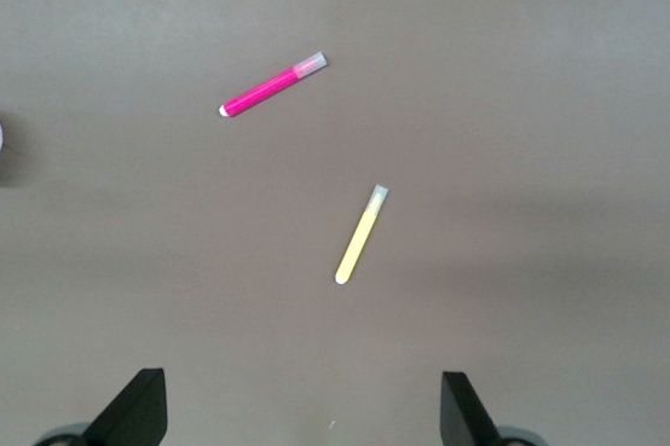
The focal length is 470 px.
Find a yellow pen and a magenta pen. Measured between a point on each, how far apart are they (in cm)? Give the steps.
Yellow pen: pixel (380, 192), depth ≈ 55.8 cm
Magenta pen: pixel (292, 75), depth ≈ 52.4 cm
Difference across the image ≈ 16.5 cm
Depth difference = 55.8 − 52.4 = 3.4 cm
Total distance = √(difference across the image² + depth difference²) = √(16.5² + 3.4²) = 16.8 cm
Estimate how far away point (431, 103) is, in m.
0.532
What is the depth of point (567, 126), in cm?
53.2
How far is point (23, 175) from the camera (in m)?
0.572
